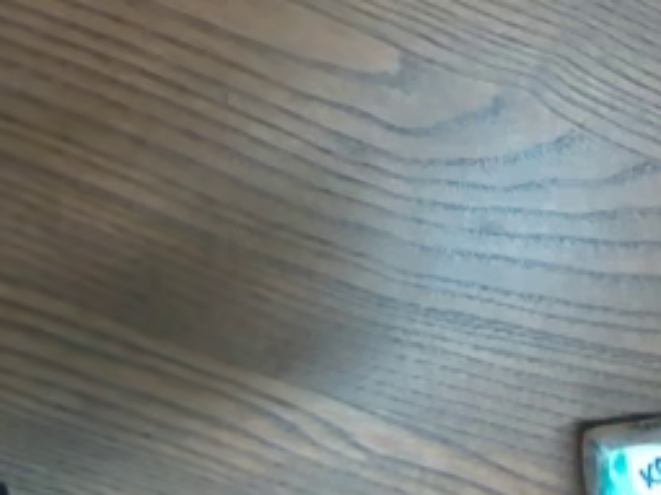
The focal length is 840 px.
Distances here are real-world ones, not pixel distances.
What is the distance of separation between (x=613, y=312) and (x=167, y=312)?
159 millimetres

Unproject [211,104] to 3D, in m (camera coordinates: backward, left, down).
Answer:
(-0.288, 0.040, -0.048)

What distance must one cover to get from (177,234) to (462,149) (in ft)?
0.337

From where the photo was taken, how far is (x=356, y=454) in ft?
0.989

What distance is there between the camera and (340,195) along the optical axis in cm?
29.3

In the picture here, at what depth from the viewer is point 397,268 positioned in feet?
0.973

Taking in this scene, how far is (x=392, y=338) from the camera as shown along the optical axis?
29.8 cm

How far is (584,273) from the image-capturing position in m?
0.300

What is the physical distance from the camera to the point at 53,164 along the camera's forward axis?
287 mm

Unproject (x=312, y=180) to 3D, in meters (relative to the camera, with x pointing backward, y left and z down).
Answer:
(-0.292, 0.006, -0.023)

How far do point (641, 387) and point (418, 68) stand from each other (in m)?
0.143

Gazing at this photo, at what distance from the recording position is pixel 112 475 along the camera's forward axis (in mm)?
297

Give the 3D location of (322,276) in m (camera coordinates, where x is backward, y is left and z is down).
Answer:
(-0.295, 0.002, 0.010)

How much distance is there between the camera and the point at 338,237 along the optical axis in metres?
0.294

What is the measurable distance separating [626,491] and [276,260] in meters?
0.142

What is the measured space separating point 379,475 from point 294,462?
31 mm

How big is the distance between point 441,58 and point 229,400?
140 mm

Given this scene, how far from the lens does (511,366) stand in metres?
0.302
